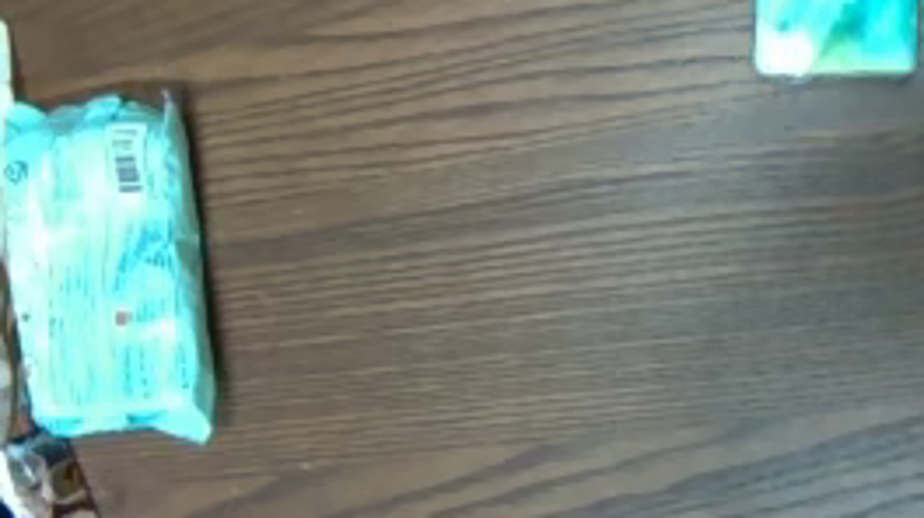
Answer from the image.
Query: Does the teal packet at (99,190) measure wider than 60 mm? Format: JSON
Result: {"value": true}
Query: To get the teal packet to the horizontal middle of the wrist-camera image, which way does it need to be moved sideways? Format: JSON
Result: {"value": "right"}
